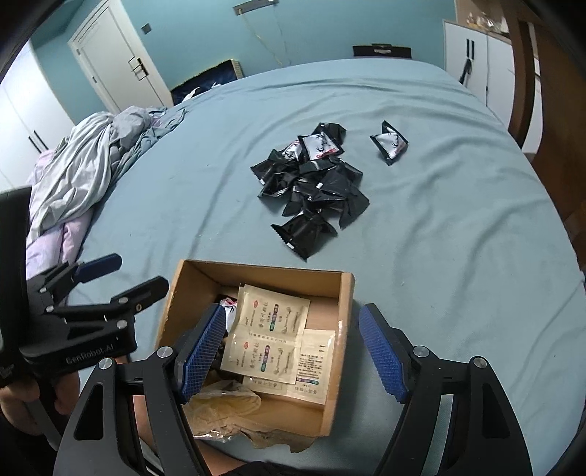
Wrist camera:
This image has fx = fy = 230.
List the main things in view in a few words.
Bed sheet, open box, black packets, printed pouches, bunched fabric, doors, gripper
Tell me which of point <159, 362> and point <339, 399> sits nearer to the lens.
Point <159, 362>, it seems.
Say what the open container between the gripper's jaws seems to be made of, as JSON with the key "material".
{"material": "cardboard"}
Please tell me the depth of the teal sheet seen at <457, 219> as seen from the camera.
23.4 cm.
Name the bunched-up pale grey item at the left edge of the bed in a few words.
A crumpled blanket or cloth
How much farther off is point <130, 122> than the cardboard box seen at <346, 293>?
The gap is 43.3 cm.
